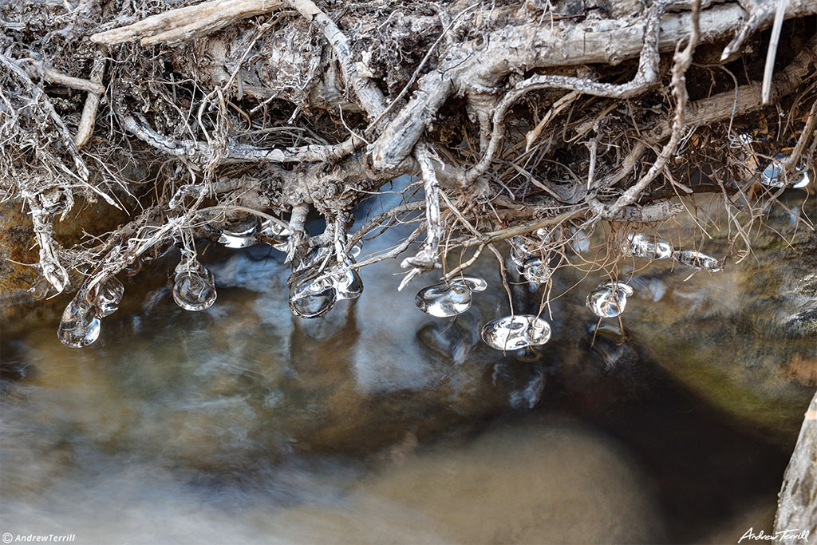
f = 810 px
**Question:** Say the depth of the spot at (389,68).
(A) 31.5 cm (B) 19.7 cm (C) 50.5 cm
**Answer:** C

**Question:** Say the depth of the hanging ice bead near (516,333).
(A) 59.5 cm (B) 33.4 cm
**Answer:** A

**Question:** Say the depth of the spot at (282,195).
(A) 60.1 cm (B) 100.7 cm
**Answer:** A

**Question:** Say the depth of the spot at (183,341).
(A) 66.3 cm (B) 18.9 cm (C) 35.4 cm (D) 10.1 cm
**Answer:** A

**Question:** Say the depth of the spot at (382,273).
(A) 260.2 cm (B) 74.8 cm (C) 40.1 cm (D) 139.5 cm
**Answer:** B

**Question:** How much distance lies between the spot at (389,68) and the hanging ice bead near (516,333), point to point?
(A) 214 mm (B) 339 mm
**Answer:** A

